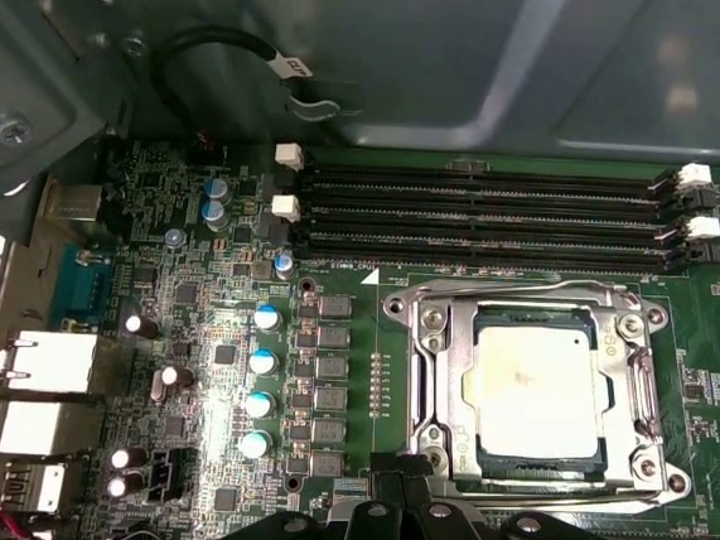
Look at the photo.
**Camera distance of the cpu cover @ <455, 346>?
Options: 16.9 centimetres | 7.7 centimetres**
16.9 centimetres

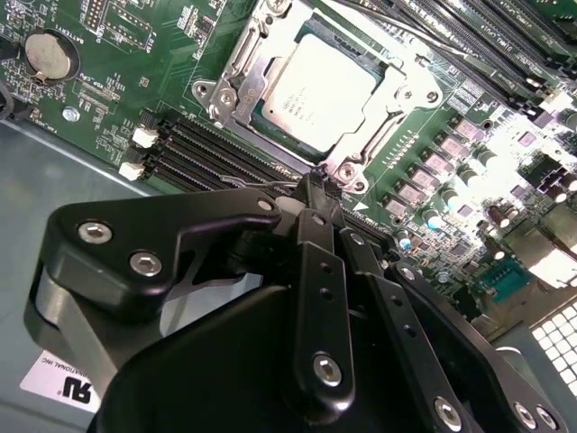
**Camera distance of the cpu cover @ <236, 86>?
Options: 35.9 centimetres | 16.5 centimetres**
16.5 centimetres

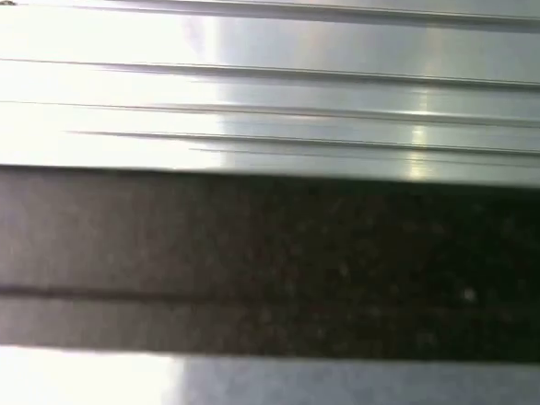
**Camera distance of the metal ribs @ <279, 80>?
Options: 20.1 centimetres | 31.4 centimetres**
20.1 centimetres

